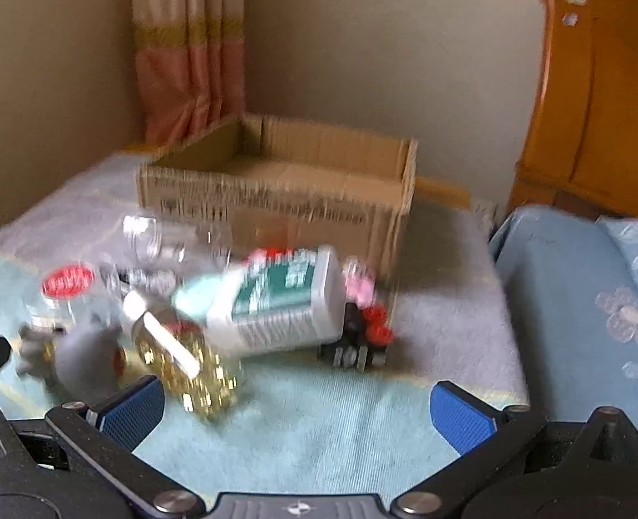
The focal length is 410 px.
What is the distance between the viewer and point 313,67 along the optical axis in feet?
3.32

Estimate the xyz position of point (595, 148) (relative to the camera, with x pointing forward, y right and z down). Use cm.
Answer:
(72.6, 59.6, -24.7)

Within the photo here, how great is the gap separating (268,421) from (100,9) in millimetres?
837

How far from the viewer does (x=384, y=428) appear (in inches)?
9.51

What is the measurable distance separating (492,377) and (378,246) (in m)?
0.14

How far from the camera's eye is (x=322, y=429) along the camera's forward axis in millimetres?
238

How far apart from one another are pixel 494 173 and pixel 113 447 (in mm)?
1107

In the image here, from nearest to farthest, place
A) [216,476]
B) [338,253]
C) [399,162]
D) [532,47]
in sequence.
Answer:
1. [216,476]
2. [338,253]
3. [399,162]
4. [532,47]

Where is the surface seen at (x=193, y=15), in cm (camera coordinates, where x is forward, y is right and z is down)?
(69.5, -24.0, -48.8)

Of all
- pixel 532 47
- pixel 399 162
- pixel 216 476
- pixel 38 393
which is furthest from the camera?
pixel 532 47

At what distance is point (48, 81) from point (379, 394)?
758 mm

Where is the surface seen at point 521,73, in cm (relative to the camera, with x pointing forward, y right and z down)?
(86.4, 50.2, -46.3)

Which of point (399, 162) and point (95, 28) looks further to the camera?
point (95, 28)

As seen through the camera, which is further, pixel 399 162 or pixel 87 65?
pixel 87 65

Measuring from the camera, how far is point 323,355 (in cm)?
27.8

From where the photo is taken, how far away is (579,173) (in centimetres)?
75.9

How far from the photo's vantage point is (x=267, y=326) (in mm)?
251

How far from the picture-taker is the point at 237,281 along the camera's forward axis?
282 millimetres

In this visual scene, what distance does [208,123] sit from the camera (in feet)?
2.82

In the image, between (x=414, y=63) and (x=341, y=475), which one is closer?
(x=341, y=475)

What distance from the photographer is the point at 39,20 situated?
51.8cm

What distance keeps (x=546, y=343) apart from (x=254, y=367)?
1.358ft

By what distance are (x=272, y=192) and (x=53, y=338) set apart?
0.660 ft
